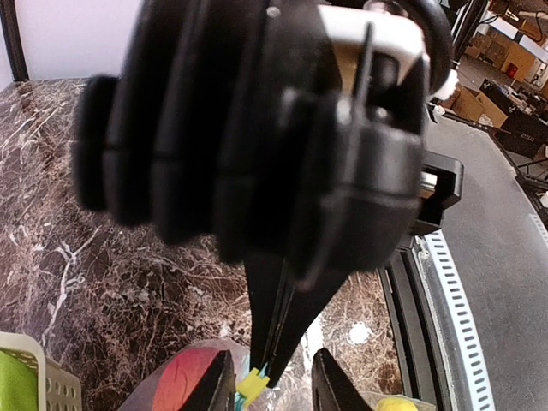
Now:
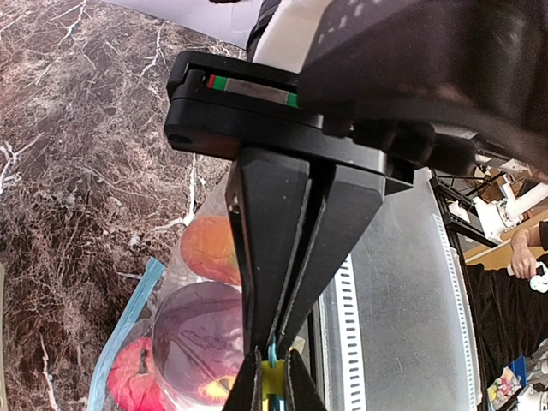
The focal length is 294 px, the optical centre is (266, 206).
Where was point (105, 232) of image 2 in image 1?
[190, 327]
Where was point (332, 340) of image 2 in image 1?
[460, 390]
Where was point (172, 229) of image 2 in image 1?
hidden
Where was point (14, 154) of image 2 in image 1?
[72, 254]
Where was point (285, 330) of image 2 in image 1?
moved
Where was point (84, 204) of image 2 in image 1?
[160, 299]
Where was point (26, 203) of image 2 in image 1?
[94, 306]
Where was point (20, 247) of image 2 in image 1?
[94, 355]
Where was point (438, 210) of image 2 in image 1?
[533, 208]
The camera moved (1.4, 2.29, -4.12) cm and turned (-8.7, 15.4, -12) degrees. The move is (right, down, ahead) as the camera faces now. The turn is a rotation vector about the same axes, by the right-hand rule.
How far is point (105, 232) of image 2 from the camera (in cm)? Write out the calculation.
Same point in image 1: (190, 327)
Lens distortion: too large to triangulate
Depth by eye ≈ 26.1 cm
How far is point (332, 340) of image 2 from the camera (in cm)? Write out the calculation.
Same point in image 1: (460, 390)
Lens distortion: too large to triangulate
Depth by eye ≈ 33.3 cm
